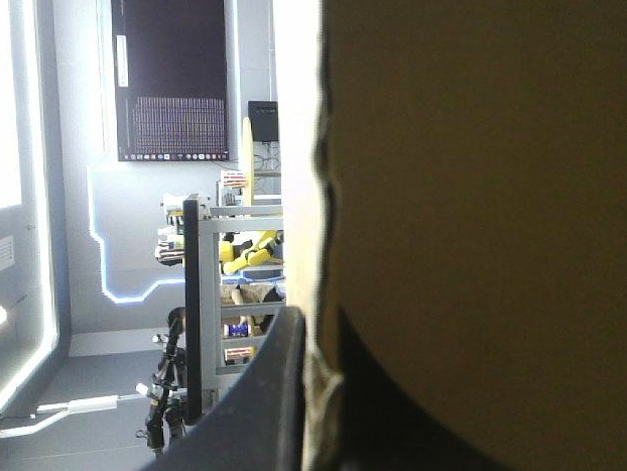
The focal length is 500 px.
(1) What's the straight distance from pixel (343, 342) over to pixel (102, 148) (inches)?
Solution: That's roughly 254.8 in.
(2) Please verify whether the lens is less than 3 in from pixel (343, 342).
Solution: no
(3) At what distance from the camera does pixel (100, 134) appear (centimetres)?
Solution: 593.0 cm or so.
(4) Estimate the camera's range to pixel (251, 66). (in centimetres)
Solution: The depth is 592.6 cm.
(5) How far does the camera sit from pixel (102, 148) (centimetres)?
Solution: 595.3 cm or so.
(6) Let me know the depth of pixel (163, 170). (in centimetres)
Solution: Roughly 607.3 cm from the viewpoint.
